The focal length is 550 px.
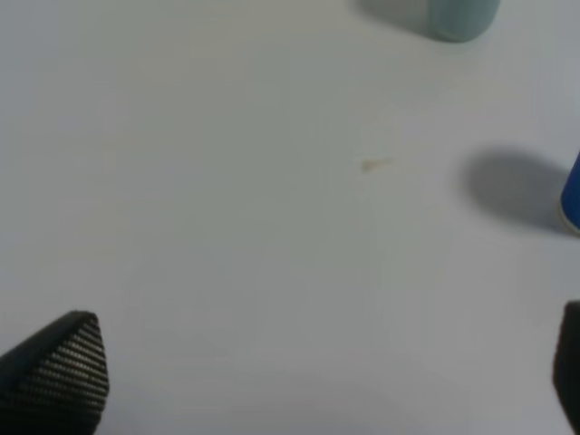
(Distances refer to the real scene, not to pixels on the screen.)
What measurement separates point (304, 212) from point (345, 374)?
129mm

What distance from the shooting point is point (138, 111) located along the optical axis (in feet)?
1.608

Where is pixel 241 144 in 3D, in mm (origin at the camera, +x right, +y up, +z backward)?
(-40, 59, -462)

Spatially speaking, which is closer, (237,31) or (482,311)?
(482,311)

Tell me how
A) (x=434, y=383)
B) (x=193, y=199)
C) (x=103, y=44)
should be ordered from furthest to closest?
(x=103, y=44) → (x=193, y=199) → (x=434, y=383)

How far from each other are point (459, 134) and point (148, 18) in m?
0.334

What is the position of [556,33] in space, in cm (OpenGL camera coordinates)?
(25.5, 17.3, -52.9)

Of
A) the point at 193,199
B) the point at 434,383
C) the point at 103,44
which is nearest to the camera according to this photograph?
the point at 434,383

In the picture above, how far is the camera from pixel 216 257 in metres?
0.399

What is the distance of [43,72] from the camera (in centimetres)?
52.5

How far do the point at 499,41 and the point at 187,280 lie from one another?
1.213 ft

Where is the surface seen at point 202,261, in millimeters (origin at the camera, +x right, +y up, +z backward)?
(-62, -34, -398)

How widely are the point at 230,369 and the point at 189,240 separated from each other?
0.106 meters

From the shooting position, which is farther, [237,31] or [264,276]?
[237,31]

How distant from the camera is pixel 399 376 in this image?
1.123ft

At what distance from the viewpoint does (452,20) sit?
0.498 meters

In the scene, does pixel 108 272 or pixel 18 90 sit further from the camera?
pixel 18 90

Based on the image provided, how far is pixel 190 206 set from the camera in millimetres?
428

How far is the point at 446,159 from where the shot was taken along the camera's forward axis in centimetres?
44.3

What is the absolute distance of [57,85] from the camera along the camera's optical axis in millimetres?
513

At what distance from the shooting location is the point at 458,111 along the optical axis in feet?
1.550

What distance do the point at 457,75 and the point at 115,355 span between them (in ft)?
1.212

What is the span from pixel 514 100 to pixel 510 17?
0.392 feet
